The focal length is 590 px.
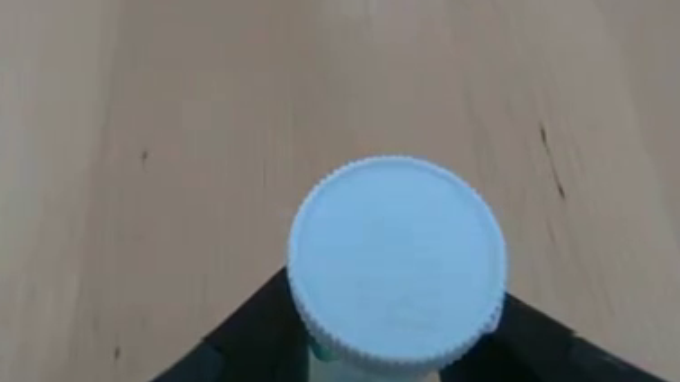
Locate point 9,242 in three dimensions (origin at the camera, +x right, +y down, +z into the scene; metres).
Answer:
(-0.073, 0.011, 0.127)

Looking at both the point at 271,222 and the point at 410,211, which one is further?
the point at 271,222

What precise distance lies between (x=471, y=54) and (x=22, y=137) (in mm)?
119

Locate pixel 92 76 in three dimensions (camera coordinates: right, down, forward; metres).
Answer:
(-0.064, -0.030, 0.149)

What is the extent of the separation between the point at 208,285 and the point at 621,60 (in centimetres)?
13.0

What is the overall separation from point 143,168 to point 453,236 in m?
0.091

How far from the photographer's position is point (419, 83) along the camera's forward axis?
0.157m

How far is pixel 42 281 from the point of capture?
0.124 meters

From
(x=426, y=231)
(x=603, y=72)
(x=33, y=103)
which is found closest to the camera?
(x=426, y=231)

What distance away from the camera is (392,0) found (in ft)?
0.559

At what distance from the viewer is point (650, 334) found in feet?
0.428

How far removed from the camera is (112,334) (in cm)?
12.0

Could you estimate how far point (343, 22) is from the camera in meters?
0.165

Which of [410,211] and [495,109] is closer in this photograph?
[410,211]

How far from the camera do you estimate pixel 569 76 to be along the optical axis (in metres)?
0.163

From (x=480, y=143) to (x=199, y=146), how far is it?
0.071m

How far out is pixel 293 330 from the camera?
7.8cm

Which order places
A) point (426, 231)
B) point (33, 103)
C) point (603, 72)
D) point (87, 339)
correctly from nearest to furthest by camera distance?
point (426, 231) → point (87, 339) → point (33, 103) → point (603, 72)

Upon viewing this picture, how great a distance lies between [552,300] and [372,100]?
66 mm

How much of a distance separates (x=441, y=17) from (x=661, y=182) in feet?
0.243

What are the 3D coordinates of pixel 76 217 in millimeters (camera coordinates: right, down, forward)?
(-60, 6, 131)

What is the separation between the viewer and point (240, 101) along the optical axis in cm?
15.0

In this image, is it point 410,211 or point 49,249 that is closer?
point 410,211
